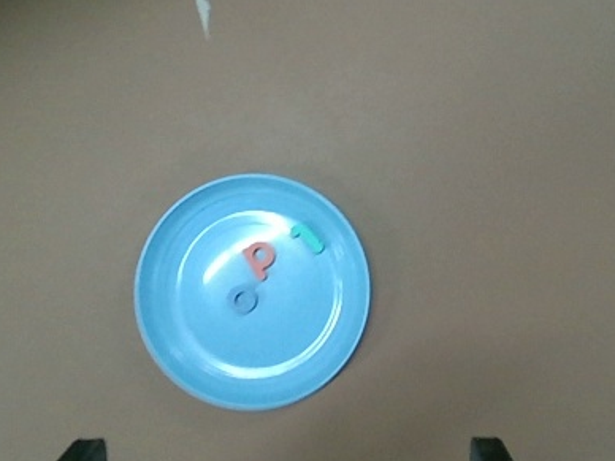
Query: Looking at the blue plate, how wide is it, in m? Tell me briefly.
Result: I'd say 0.197 m.
Query: depth from camera for the blue plate
I need it in m. Tell me briefly.
Result: The depth is 0.536 m.
